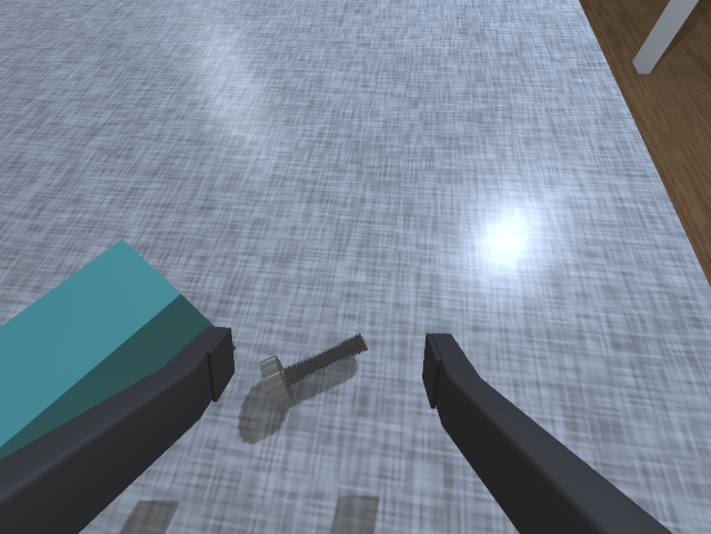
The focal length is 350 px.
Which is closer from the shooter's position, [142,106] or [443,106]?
[443,106]

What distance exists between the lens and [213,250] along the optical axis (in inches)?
8.93

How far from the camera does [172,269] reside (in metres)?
0.220

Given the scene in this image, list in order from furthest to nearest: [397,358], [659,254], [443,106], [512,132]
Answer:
[443,106], [512,132], [659,254], [397,358]

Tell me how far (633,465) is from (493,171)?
0.188 meters

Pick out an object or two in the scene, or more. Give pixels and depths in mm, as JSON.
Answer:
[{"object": "bolt", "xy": [294, 373], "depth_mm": 166}, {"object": "block", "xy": [88, 343], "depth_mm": 127}]

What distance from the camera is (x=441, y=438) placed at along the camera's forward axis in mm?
163

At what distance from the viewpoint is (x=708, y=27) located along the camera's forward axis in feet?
5.225

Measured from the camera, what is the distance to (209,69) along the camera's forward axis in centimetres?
34.5

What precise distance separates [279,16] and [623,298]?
44.0 cm

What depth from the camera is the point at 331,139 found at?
28.0 centimetres

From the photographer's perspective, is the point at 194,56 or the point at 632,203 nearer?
the point at 632,203

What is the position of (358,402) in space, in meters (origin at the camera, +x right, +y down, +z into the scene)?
(0.001, 0.068, 0.173)

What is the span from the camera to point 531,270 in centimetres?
20.8

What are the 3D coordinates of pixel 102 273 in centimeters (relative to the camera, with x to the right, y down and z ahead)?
(-10.4, 0.3, 14.3)

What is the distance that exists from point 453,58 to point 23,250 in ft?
1.266

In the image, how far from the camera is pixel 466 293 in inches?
7.96

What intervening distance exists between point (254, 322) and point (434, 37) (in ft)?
1.124
